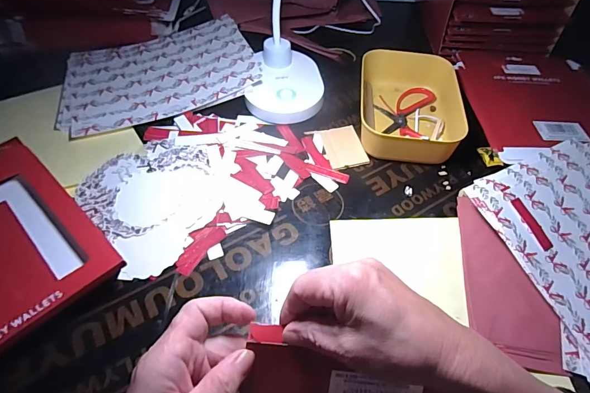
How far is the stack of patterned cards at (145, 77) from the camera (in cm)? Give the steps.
Endpoints: (56, 113), (259, 63)
Real size ≈ 31.3 cm
Size in the image = √((259 - 56)² + (113 - 63)²) = 209 px
Focal length ≈ 380 px
Depth = focal length × real size / size in the image = 380 × 31.3 / 209 = 56.9 cm
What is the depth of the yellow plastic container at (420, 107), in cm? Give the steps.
Endpoints: (414, 52), (414, 163)
Real size ≈ 15.9 cm
Size in the image = 163 - 52 = 111 px
Depth = focal length × real size / size in the image = 380 × 15.9 / 111 = 54.4 cm
